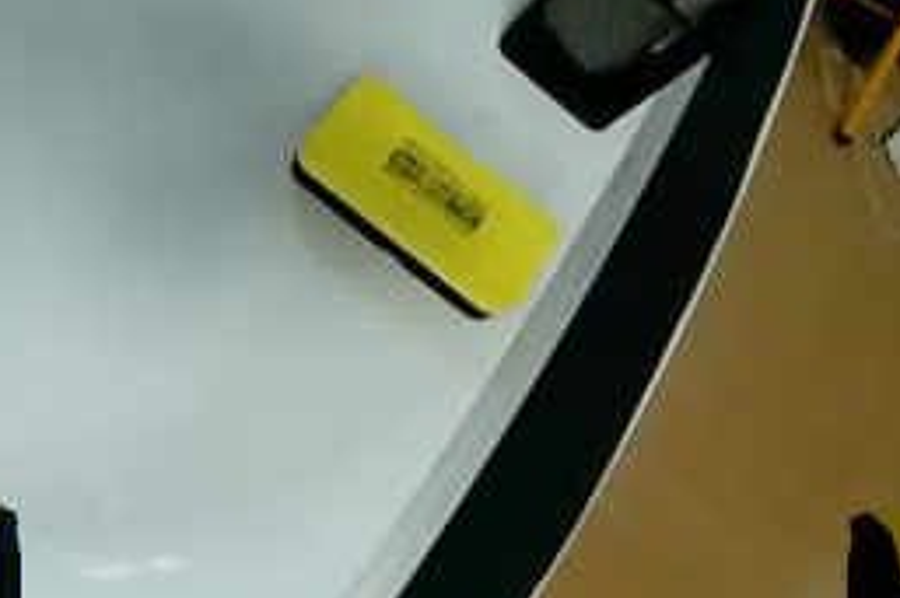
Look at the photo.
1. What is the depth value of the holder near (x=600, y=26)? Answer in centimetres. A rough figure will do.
33
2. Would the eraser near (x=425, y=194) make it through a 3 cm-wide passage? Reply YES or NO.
NO.
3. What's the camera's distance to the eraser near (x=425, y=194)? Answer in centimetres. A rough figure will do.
30
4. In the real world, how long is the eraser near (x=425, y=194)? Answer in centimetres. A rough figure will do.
11
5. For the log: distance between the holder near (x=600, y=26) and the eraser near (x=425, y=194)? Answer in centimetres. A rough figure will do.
11
